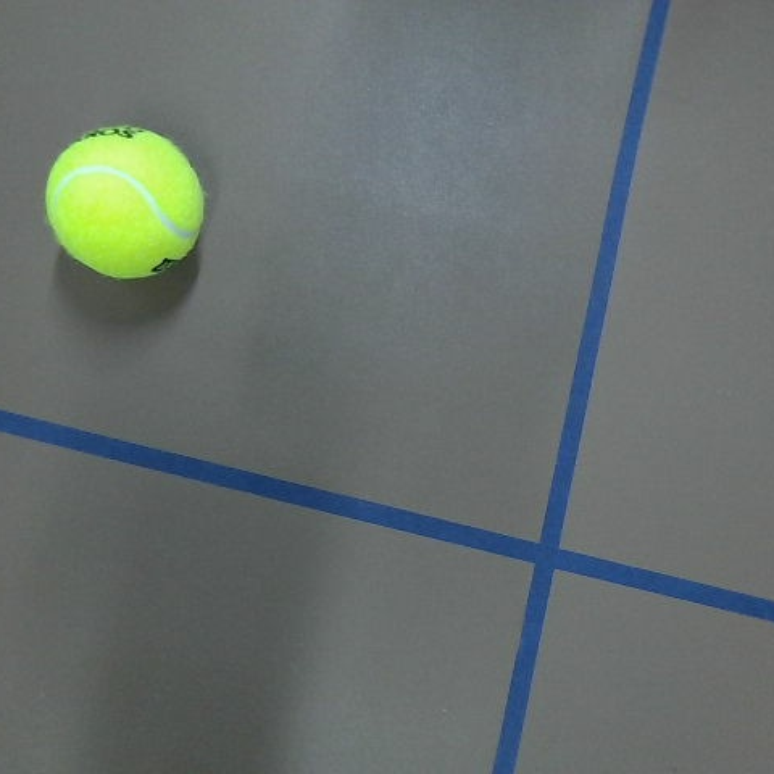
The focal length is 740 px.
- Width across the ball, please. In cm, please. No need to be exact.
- 7 centimeters
